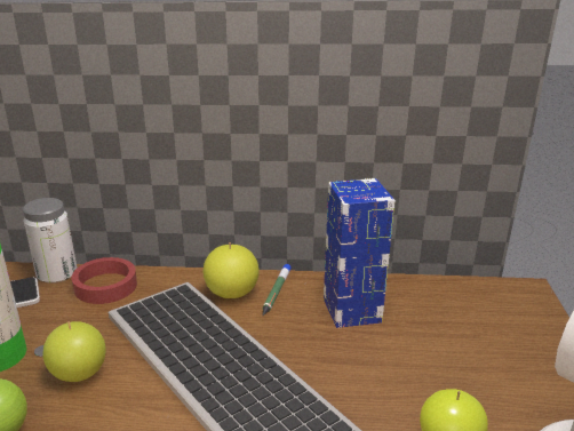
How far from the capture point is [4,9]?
3.337ft

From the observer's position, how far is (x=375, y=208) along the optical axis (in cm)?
76.1

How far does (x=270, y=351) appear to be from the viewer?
0.79 m

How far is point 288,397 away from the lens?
0.69 meters

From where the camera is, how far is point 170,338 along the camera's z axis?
2.554ft

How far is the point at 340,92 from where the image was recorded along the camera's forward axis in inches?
41.60

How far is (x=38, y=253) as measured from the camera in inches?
35.35

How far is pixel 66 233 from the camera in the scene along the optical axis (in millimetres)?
910

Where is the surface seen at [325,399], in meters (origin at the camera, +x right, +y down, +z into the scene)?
(0.044, 0.211, 0.690)

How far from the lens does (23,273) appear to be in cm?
95.1

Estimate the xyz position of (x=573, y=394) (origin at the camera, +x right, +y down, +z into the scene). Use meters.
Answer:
(0.335, 0.211, 0.722)
